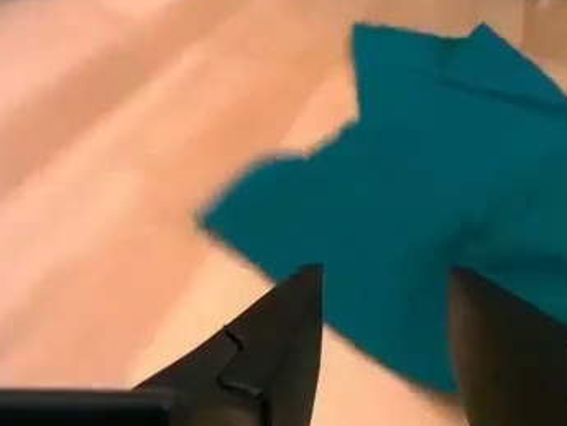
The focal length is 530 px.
The sideways correction needed to align the end effector with the cloth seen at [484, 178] is 3.1 inches right.
Measured along the approach axis, the fingertips are short of the cloth by 8.1 inches.
